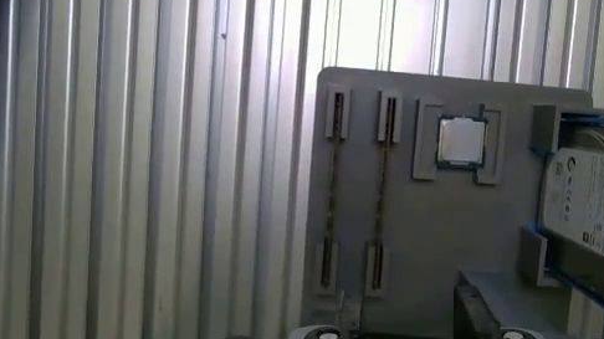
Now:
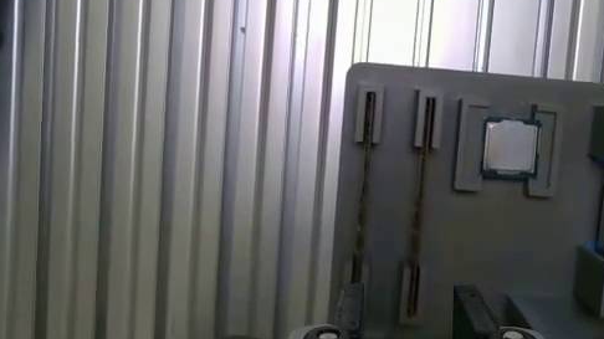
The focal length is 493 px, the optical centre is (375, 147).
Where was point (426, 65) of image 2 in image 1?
[388, 68]
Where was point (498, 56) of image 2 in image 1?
[451, 59]
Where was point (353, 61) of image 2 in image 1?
[323, 65]
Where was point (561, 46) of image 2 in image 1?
[505, 53]
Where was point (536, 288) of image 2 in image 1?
[485, 264]
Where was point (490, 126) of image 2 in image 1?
[443, 122]
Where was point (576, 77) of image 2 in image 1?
[518, 78]
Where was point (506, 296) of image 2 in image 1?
[459, 271]
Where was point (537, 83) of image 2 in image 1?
[484, 85]
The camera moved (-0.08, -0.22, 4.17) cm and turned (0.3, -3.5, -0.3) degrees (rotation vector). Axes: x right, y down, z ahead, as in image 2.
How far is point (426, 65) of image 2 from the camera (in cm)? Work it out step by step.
Same point in image 1: (388, 68)
Lens distortion: small
With the camera's turn undone = (388, 68) rotated by (-0.3, 3.5, 0.3) degrees = (419, 71)
Parallax in x = 419 - 426 = -7 px, too small to triangulate
Depth by eye ~ 31.8 cm
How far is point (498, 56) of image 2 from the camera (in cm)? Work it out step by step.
Same point in image 1: (451, 59)
Lens distortion: small
With the camera's turn undone = (451, 59) rotated by (-0.3, 3.5, 0.3) degrees = (483, 61)
Parallax in x = 483 - 498 = -15 px
Pixels from centre = 483 - 375 = 108 px
Depth = (focal length * move right - pixels from centre * move ahead) / parallax = (493 * (-0.08) - 108 * 4.17) / (-15) = (-39.44 - 450.36) / (-15) = -489.8 / (-15) = 32.7 cm
